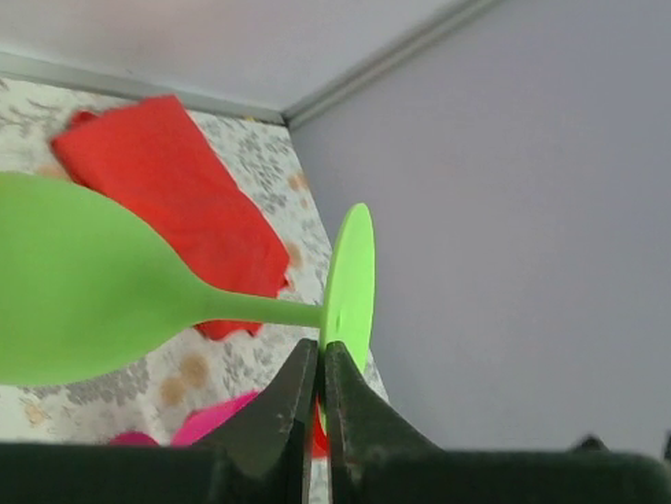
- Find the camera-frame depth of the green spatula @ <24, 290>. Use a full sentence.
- The z-distance from the camera to the green spatula @ <24, 290> is 15.1 centimetres.
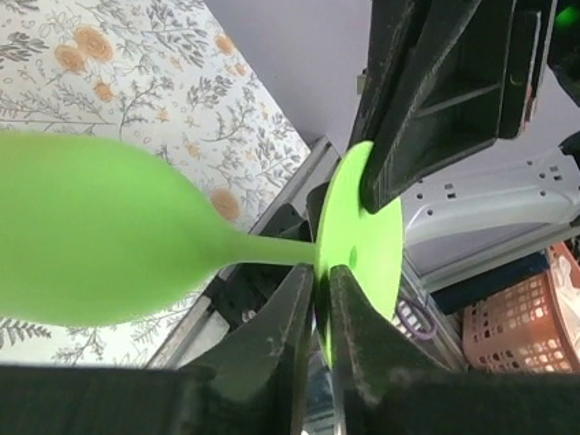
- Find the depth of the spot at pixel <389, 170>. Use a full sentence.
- The z-distance from the camera to the spot at pixel <389, 170> is 17.1 centimetres.
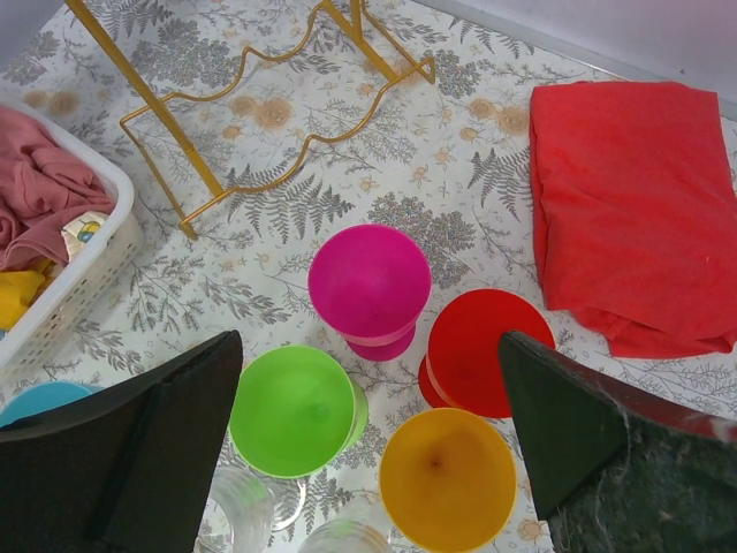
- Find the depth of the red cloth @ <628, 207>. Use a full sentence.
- The z-distance from the camera to the red cloth @ <628, 207> is 45.4 centimetres.
